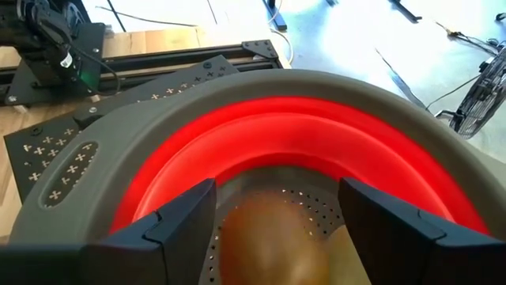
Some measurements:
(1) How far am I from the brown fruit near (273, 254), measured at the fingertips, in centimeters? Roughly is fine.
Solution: About 3 cm
